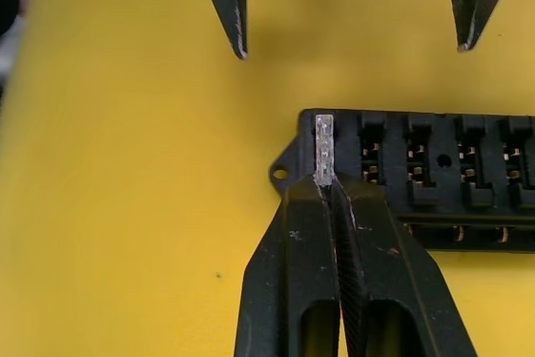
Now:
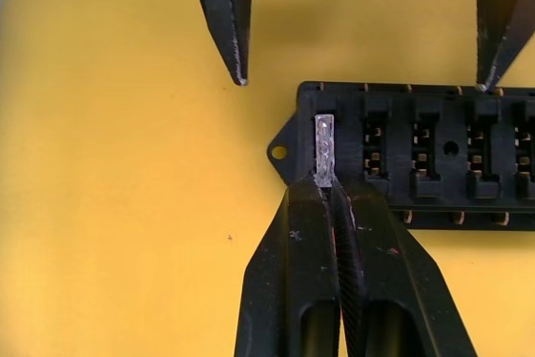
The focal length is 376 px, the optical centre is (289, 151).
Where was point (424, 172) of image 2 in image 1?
[420, 183]
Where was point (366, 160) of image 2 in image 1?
[364, 172]
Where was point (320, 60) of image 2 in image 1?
[319, 92]
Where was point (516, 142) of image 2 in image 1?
[505, 157]
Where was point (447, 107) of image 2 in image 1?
[438, 121]
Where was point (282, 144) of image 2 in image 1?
[284, 166]
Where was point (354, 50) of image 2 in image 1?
[350, 83]
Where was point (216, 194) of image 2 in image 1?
[218, 215]
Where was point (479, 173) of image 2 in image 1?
[473, 184]
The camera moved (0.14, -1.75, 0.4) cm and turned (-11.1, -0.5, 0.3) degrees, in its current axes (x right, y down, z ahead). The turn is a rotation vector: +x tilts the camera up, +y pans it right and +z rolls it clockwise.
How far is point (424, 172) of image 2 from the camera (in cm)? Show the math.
In image 1: (420, 183)
Lens distortion: small
With the camera's turn undone = (420, 183) rotated by (11.1, 0.5, -0.3) degrees = (424, 109)
Disparity in y = 109 - 172 = -63 px
Pixels from centre = 109 - 151 = -42 px
Depth = (focal length * move down - pixels from centre * move ahead) / disparity = (376 * (-1.75) - (-42) * 0.4) / (-63) = (-658 - (-16.8)) / (-63) = -641.2 / (-63) = 10.2 cm
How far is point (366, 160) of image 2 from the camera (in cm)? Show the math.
In image 1: (364, 172)
Lens distortion: small
With the camera's turn undone = (364, 172) rotated by (11.1, 0.5, -0.3) degrees = (368, 98)
Disparity in y = 98 - 160 = -62 px
Pixels from centre = 98 - 151 = -53 px
Depth = (focal length * move down - pixels from centre * move ahead) / disparity = (376 * (-1.75) - (-53) * 0.4) / (-62) = (-658 - (-21.2)) / (-62) = -636.8 / (-62) = 10.3 cm
